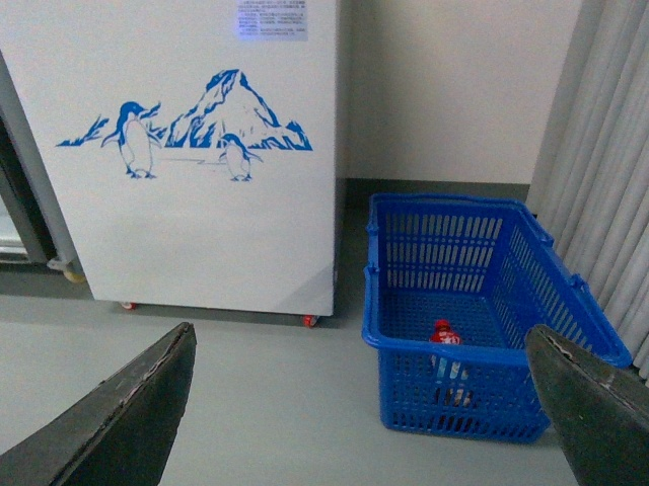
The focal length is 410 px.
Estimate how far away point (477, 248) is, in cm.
91.2
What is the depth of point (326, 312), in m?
0.82
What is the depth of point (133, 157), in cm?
66.4
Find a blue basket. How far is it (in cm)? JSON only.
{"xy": [472, 262], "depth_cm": 93.2}
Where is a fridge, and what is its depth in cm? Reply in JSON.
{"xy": [188, 120], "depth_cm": 62.4}
